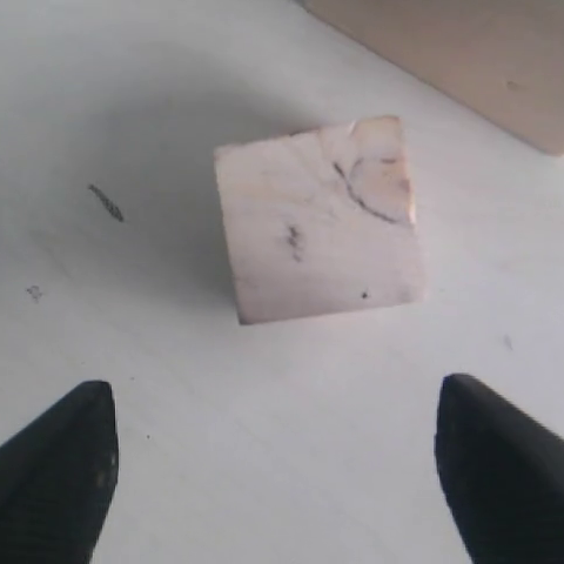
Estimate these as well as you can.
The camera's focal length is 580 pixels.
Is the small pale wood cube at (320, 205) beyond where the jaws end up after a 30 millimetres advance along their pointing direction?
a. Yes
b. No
b
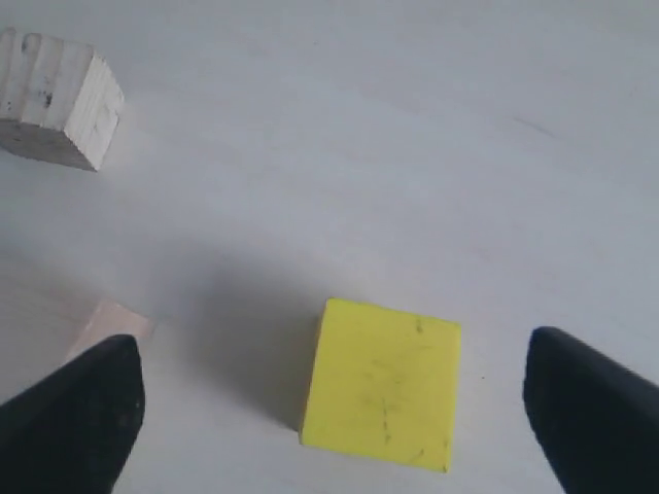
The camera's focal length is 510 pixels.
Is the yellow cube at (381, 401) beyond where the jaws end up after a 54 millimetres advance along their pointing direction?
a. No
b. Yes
b
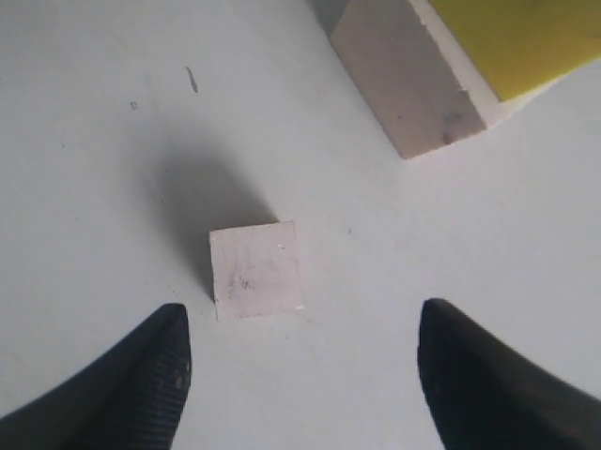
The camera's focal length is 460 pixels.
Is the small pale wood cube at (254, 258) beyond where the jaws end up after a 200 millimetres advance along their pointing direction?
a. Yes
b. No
b
